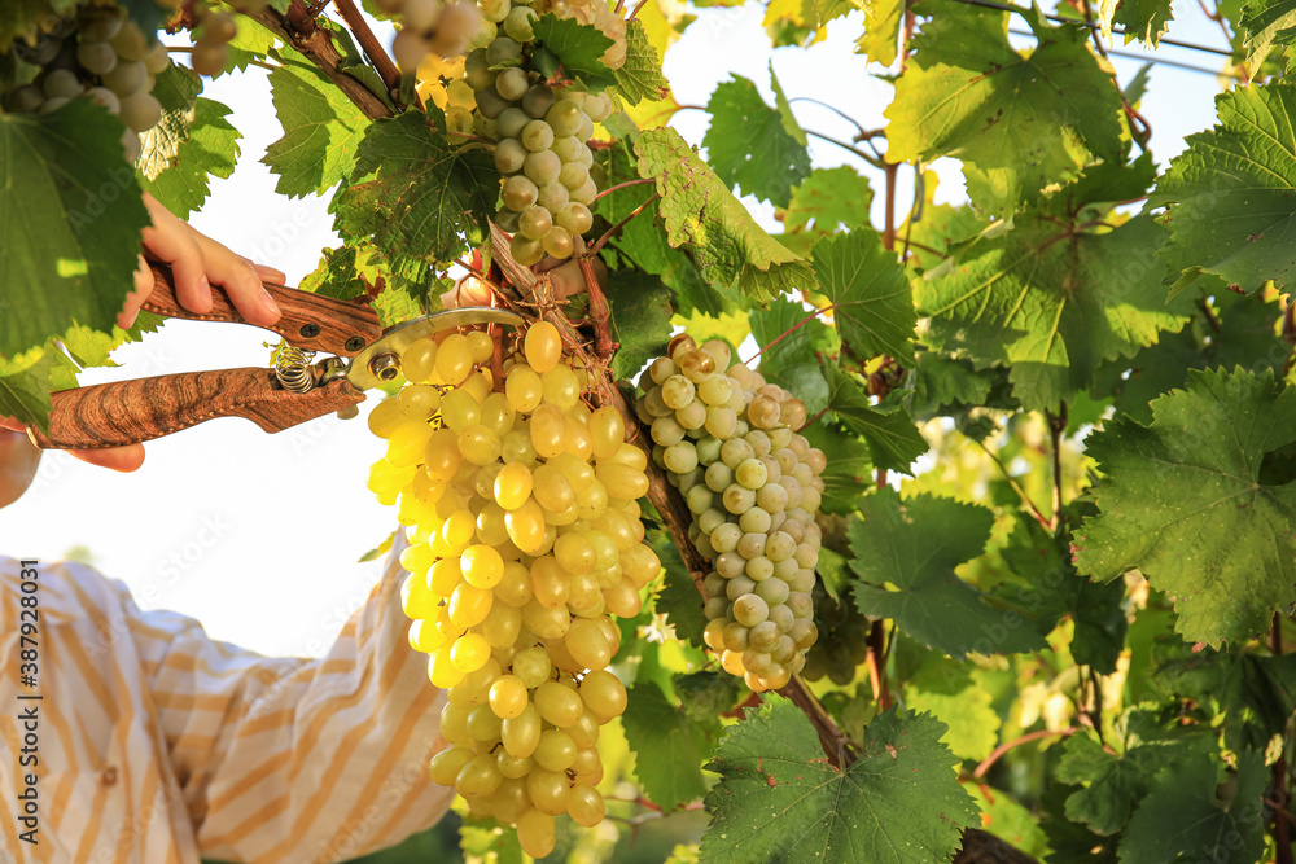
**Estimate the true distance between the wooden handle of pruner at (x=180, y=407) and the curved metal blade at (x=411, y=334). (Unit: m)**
0.111 meters

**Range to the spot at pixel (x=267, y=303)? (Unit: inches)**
16.6 inches

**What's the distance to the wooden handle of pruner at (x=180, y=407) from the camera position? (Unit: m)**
0.459 meters

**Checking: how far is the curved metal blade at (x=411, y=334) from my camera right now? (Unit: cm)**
41.2 centimeters

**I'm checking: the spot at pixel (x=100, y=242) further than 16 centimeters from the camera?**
yes

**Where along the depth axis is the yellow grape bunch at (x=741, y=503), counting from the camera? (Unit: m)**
0.469 meters

